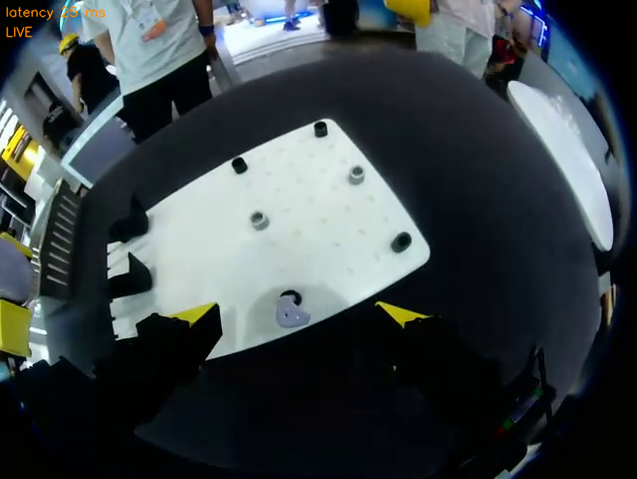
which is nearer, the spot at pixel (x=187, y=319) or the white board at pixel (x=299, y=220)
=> the spot at pixel (x=187, y=319)
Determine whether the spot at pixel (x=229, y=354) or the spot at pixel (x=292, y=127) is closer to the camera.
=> the spot at pixel (x=229, y=354)
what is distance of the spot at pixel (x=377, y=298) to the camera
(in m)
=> approximately 0.126 m
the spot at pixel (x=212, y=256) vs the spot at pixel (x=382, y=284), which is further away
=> the spot at pixel (x=212, y=256)
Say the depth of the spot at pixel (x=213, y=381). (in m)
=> approximately 0.116 m
